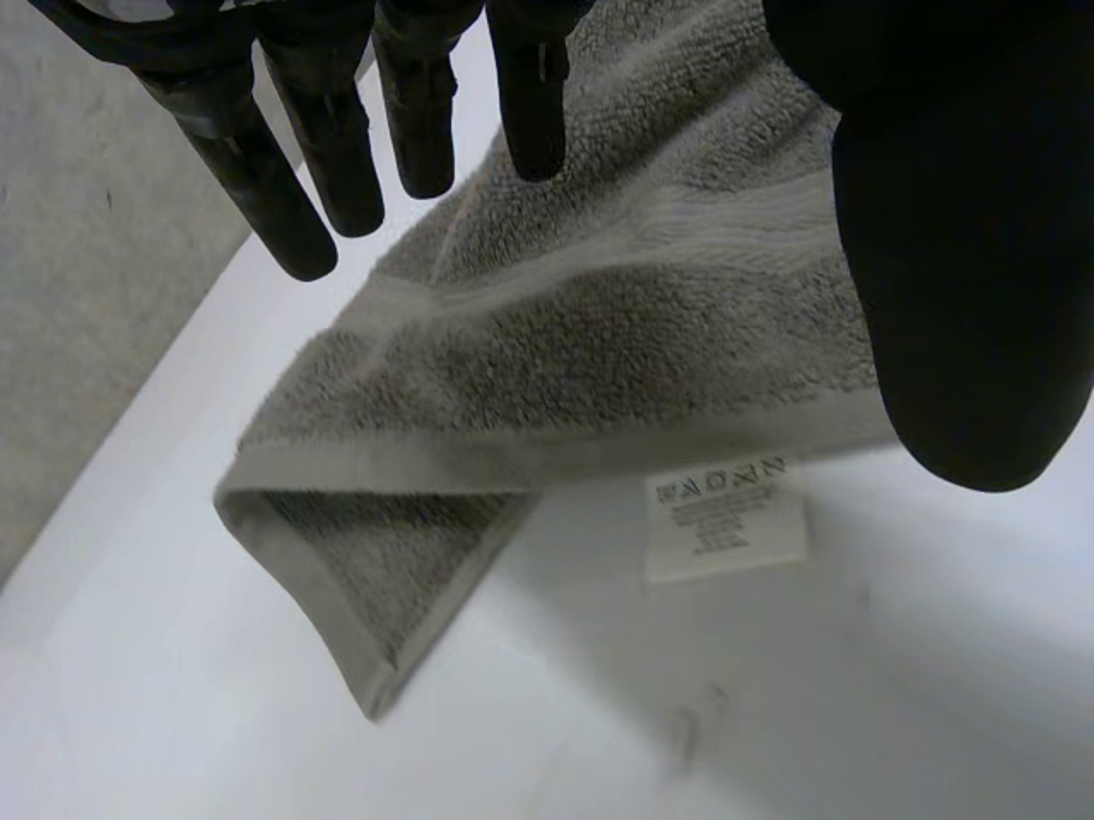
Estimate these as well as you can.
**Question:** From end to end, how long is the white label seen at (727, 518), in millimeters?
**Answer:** 43 mm

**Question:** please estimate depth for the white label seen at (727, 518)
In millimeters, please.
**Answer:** 180 mm

